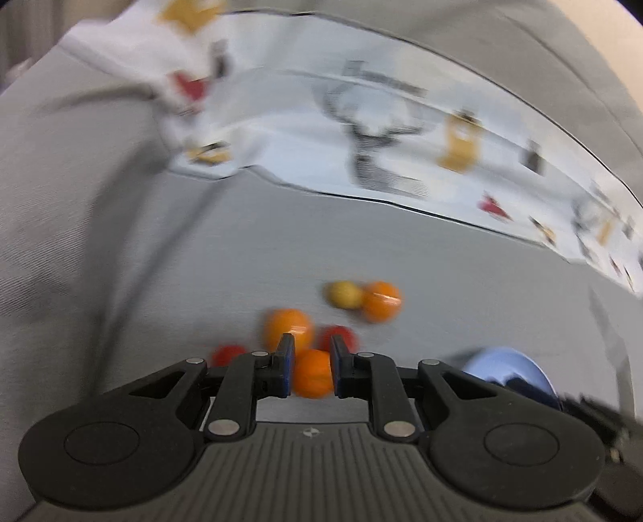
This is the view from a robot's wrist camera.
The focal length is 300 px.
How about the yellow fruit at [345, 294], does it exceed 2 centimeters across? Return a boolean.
True
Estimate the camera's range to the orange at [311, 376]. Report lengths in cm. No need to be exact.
21 centimeters.
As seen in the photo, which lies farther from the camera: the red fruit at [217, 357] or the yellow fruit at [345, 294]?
The yellow fruit.
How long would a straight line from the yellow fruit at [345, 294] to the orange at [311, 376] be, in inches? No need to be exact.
3 inches.
